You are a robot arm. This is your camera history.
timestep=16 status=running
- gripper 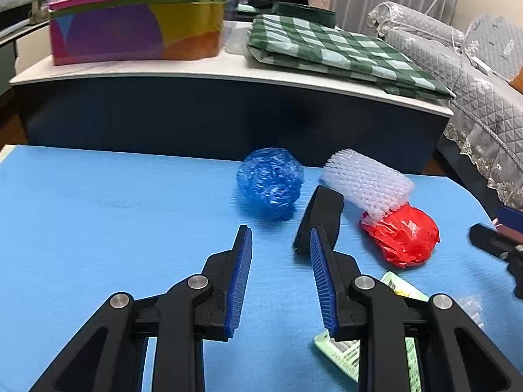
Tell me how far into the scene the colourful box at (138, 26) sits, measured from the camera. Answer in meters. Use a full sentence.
The colourful box at (138, 26) sits 0.220 meters from the camera.
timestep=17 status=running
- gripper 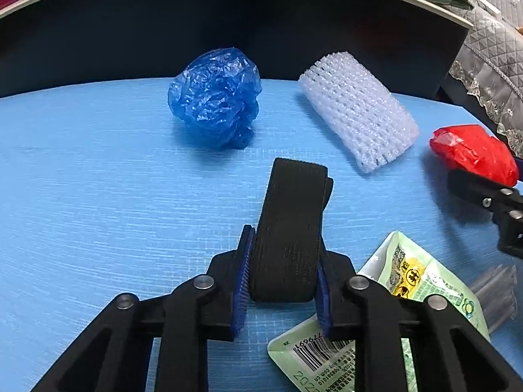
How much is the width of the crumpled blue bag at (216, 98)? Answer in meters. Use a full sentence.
To grasp the crumpled blue bag at (216, 98), the gripper must open about 0.056 meters.
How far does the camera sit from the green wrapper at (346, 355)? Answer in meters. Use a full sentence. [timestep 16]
The distance between the lens and the green wrapper at (346, 355) is 0.133 meters.
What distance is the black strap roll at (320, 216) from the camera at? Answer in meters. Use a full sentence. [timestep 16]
Measured from the camera, the black strap roll at (320, 216) is 0.199 meters away.
